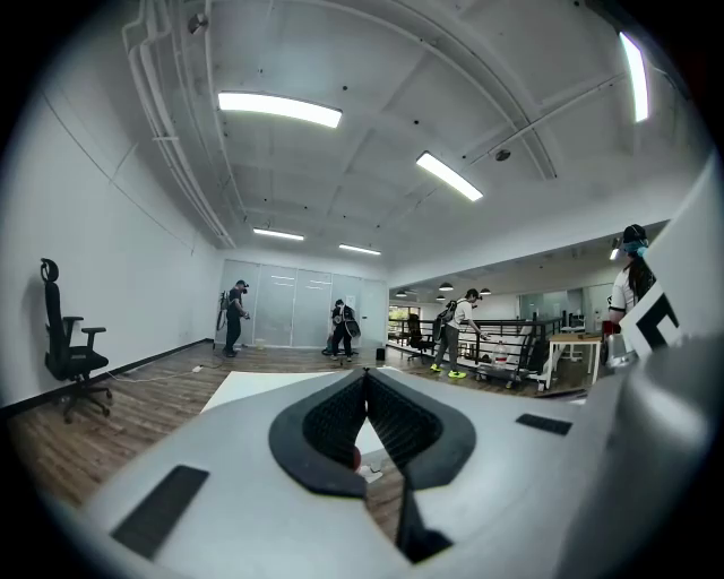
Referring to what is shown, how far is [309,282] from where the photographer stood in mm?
4848

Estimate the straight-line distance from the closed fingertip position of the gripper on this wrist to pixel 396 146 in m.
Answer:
3.157

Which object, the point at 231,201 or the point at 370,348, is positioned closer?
the point at 231,201

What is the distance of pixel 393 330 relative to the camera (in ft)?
19.229

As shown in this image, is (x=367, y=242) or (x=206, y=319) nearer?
(x=206, y=319)

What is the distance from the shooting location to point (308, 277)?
486.5 cm

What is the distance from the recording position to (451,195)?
3.132m

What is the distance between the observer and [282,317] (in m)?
4.386

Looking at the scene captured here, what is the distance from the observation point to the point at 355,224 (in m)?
4.568

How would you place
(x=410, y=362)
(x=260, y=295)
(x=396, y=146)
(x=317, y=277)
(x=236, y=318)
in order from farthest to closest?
(x=317, y=277) → (x=260, y=295) → (x=410, y=362) → (x=236, y=318) → (x=396, y=146)

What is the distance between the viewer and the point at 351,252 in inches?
218.33

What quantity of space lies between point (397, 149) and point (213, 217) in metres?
3.538

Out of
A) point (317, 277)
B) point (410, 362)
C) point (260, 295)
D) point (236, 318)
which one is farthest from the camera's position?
point (317, 277)

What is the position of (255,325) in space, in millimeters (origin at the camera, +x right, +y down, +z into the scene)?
(-2840, 1002, 4069)

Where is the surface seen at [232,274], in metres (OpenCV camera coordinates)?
(-3.546, -0.367, 4.032)

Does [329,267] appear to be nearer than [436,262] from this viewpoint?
No

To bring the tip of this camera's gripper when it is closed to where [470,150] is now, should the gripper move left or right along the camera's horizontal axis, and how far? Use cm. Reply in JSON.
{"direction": "right", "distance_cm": 167.5}

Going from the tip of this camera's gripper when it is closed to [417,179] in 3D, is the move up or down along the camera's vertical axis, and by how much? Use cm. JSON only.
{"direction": "up", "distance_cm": 214.1}

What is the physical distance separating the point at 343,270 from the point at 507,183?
4.690m

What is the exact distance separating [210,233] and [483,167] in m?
5.901

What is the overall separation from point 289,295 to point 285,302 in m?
0.212

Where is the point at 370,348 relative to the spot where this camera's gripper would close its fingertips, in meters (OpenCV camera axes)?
(0.257, 1.838, 4.970)

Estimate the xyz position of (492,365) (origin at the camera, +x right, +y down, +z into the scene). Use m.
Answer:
(2.100, 1.261, 2.212)

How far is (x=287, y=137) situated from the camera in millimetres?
2053

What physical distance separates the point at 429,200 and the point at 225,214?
4.923 m

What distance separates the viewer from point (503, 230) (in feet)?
8.394

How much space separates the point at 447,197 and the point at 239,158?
4211 millimetres
